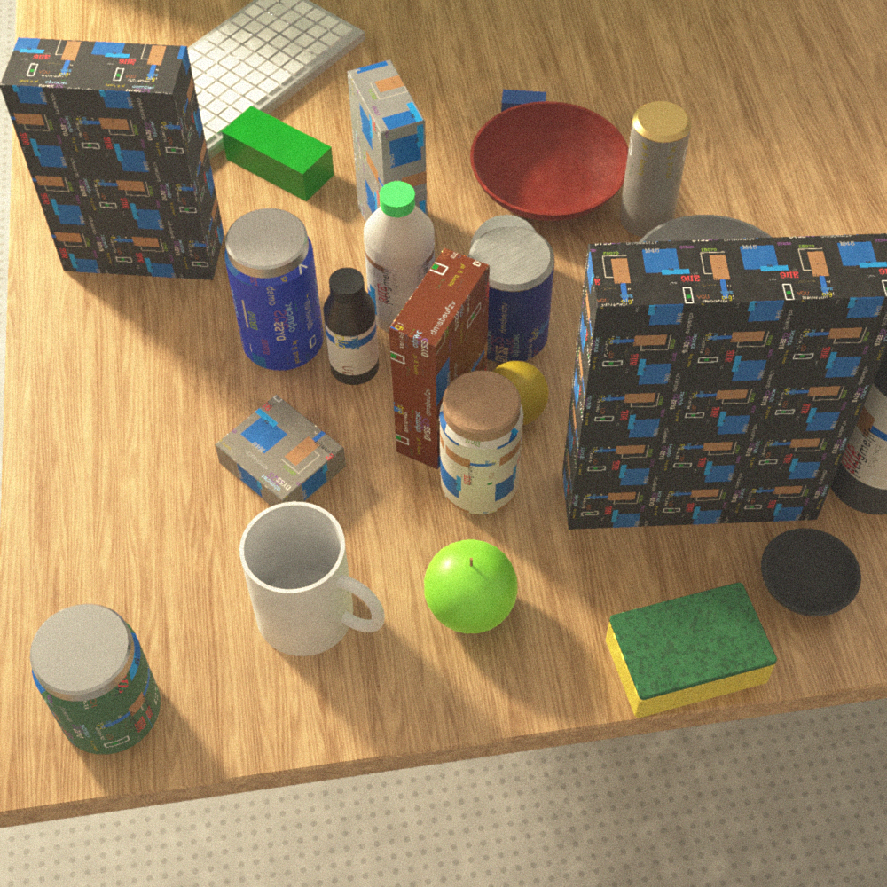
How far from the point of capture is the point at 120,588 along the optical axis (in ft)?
3.793

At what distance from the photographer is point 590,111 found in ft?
4.636

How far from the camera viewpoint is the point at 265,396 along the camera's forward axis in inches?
49.79

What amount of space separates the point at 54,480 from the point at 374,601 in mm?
337

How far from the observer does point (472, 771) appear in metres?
1.781

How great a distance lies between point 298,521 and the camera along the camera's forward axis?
109.5 cm

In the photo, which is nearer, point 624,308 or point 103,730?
point 624,308

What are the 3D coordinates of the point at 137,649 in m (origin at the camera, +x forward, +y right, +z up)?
(1.023, -0.223, -0.150)

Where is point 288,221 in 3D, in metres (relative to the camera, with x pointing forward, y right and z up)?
(1.192, -0.131, 0.188)

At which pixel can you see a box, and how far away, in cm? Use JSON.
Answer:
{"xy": [720, 377], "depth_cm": 101.4}

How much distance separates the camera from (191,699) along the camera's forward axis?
1.100m

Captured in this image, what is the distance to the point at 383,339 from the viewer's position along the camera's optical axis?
4.268 ft

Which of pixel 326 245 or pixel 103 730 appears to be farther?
pixel 326 245

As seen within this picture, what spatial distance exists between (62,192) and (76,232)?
53 millimetres

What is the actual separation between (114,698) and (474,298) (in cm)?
41.2

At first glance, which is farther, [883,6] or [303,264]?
[883,6]

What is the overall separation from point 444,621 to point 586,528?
16.1 centimetres

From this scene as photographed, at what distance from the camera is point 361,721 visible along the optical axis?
1089mm
